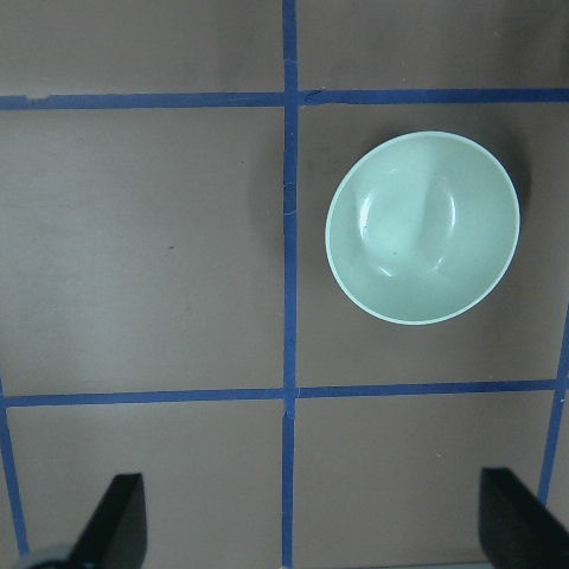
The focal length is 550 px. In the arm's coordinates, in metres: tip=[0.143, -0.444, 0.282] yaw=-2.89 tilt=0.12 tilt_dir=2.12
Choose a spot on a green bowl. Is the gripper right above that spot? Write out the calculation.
Green bowl: pixel (422, 222)
Spot straight below the gripper: (269, 275)
Offset right in the picture: about 0.120 m
Offset up in the picture: about 0.039 m
Picture right, in the arm's axes = (cos(yaw), sin(yaw)) = (cos(-2.89), sin(-2.89)) = (-0.969, -0.249)
Picture up, in the arm's axes = (-sin(yaw), cos(yaw)) = (0.249, -0.969)
Move = offset right * picture right + offset up * picture up = 0.120 * (-0.969, -0.249) + 0.039 * (0.249, -0.969) = (-0.107, -0.068) m
Goal = tip + move = (0.143, -0.444) + (-0.107, -0.068) = (0.036, -0.512) m
Length of the move = sqrt((-0.107)^2 + (-0.068)^2) = 0.127 m
Lined up (within 0.02 m)? 0.127 >= 0.02, so no
